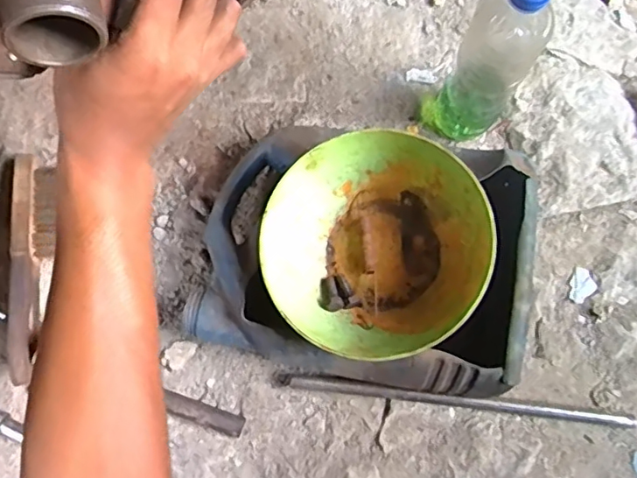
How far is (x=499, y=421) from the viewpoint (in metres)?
0.538

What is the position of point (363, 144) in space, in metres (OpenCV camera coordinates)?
(0.040, -0.084, 0.498)

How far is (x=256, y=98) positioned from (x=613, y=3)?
0.433 meters

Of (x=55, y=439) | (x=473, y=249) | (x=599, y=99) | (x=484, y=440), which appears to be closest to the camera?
(x=55, y=439)

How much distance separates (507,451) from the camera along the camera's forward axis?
1.727ft

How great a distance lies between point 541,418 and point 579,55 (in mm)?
396

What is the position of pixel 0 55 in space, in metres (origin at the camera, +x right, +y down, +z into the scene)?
(-0.188, -0.108, 0.333)

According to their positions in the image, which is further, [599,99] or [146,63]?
[599,99]

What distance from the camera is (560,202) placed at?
1.932 feet

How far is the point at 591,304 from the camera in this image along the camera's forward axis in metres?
0.570

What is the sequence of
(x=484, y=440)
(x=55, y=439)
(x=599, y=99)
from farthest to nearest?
(x=599, y=99), (x=484, y=440), (x=55, y=439)

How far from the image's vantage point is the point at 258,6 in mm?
644

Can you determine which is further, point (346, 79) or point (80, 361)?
point (346, 79)

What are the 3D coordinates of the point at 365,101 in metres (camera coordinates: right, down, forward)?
(0.052, -0.153, 0.631)

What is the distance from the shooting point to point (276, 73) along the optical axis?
0.626 metres

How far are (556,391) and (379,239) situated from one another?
23.0 centimetres

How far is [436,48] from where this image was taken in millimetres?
638

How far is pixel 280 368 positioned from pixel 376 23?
0.400 meters

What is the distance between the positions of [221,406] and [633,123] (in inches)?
20.54

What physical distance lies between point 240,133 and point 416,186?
0.213 m

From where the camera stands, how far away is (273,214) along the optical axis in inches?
19.23

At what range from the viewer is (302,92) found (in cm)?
62.9

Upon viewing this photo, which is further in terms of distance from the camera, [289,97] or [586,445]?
[289,97]
